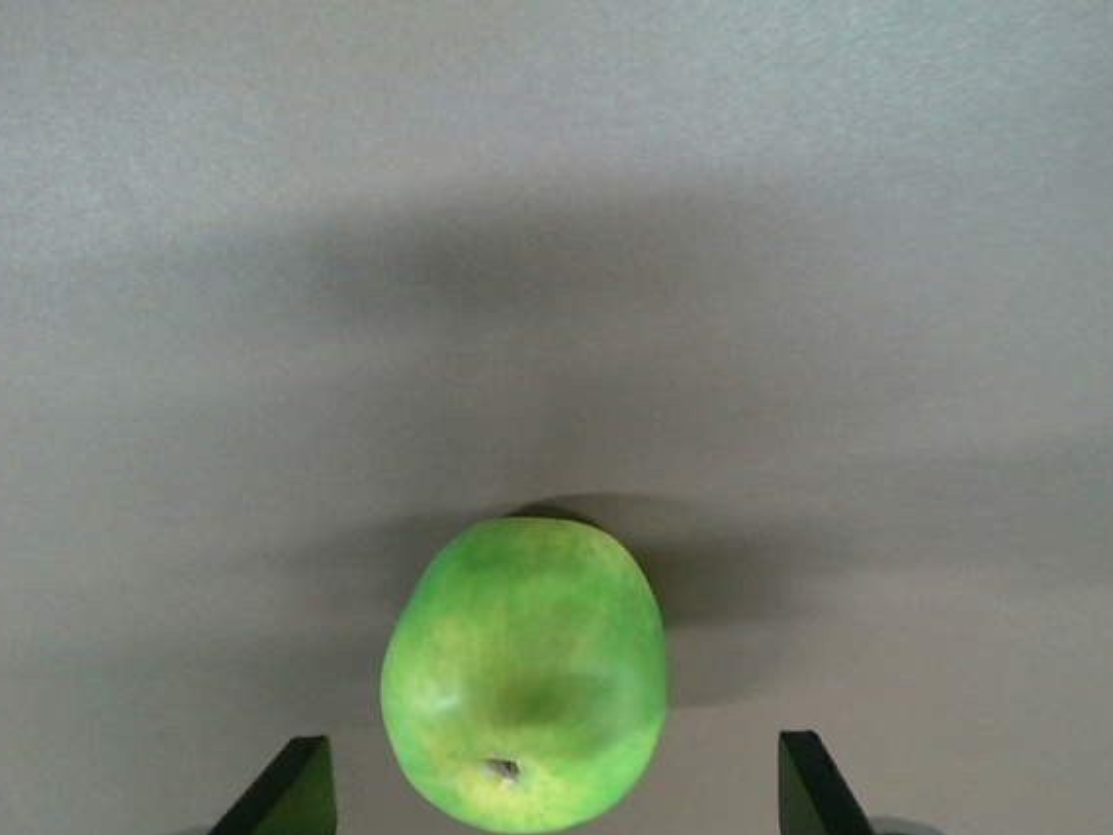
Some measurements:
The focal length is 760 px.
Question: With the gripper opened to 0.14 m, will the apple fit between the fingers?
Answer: yes

